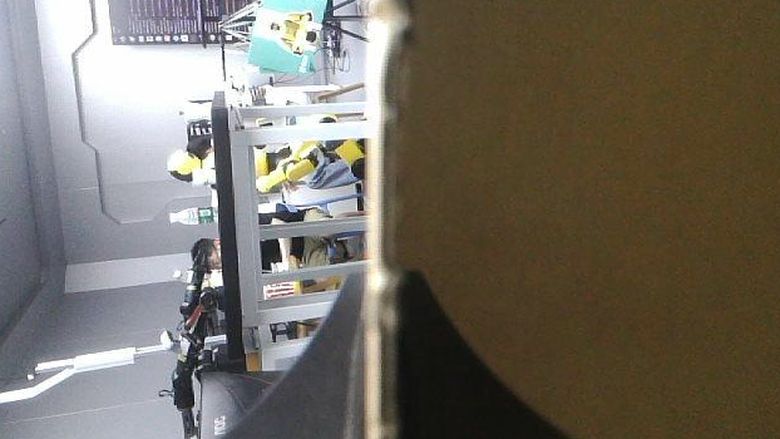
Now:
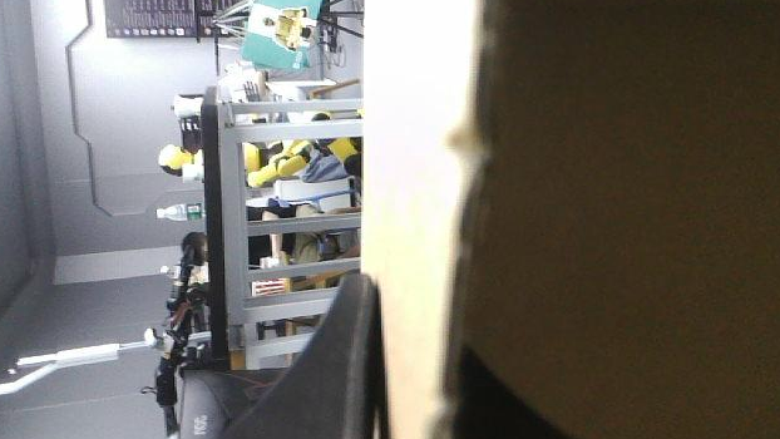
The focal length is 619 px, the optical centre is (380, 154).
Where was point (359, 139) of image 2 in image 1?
[366, 141]
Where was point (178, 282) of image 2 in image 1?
[191, 286]
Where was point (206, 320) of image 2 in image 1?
[219, 324]
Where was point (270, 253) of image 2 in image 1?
[280, 259]
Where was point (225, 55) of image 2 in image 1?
[231, 61]
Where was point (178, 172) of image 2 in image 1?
[188, 177]
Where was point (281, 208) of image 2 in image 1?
[289, 214]
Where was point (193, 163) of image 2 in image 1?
[202, 168]
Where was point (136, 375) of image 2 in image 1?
[153, 379]
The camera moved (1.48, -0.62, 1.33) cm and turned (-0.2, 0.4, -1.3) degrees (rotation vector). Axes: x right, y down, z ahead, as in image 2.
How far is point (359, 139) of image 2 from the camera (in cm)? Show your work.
Same point in image 1: (366, 141)
Lens distortion: small
Without the rotation = (366, 141) rotated by (0.2, -0.4, 1.3) degrees = (362, 138)
Shift in x = 362 - 359 = 3 px, too small to triangulate
Depth by eye ≈ 358.8 cm
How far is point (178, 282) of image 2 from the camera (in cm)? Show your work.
Same point in image 1: (191, 286)
Lens distortion: small
Without the rotation = (191, 286) rotated by (0.2, -0.4, 1.3) degrees = (183, 280)
Shift in x = 183 - 178 = 5 px, too small to triangulate
Depth by eye ≈ 254.4 cm
